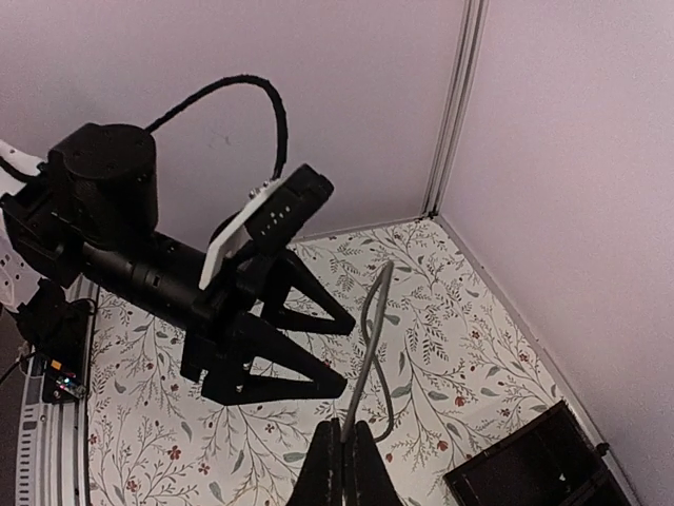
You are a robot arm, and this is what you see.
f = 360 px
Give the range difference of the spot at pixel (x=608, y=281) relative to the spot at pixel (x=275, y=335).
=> 21.2 cm
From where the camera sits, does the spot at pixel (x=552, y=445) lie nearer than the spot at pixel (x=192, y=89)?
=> yes
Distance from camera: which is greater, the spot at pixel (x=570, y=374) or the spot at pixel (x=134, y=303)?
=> the spot at pixel (x=570, y=374)
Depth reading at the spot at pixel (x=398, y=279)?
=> 63.5 cm
